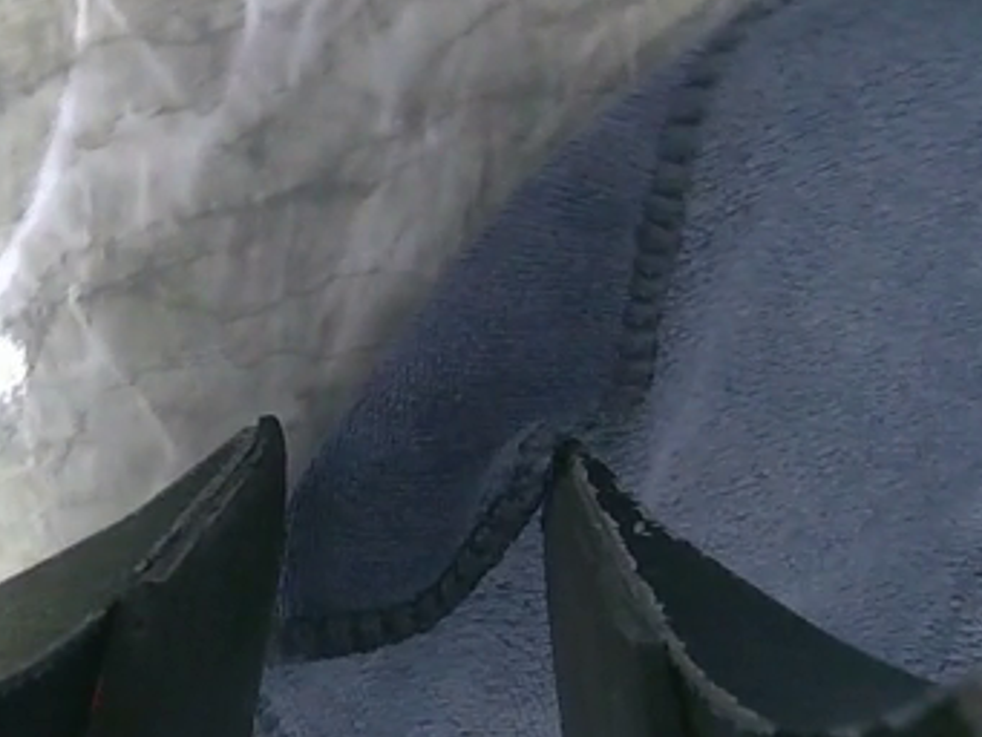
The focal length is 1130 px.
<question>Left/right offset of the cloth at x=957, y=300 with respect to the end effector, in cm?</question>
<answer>For the cloth at x=957, y=300: 8.4cm right.</answer>
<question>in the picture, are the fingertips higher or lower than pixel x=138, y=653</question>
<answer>The fingertips are higher in the picture.</answer>
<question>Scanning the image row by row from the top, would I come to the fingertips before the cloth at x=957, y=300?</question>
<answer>No.</answer>
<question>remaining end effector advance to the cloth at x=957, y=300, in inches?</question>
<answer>1.4in forward.</answer>
